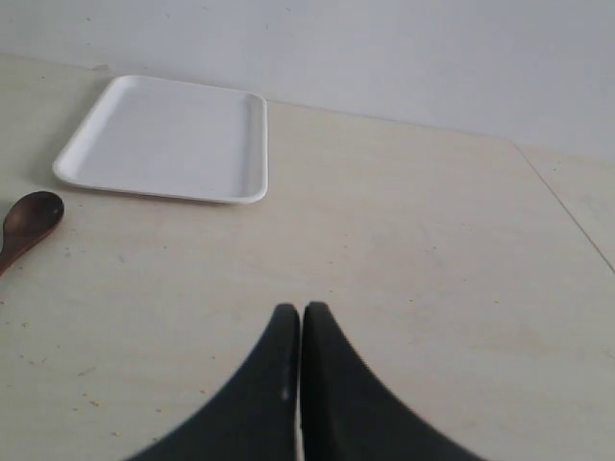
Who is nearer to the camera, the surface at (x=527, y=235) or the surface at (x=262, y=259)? The surface at (x=262, y=259).
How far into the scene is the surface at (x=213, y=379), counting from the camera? 30.1 centimeters.
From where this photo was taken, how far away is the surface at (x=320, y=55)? 62.9 centimeters.
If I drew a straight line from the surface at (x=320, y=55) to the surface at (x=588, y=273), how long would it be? 40.5 centimeters.
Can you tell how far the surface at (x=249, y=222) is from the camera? 43.8 centimeters.
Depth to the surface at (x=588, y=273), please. 47.4 centimeters.
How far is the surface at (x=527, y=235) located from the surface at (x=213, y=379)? 36.9 centimeters.
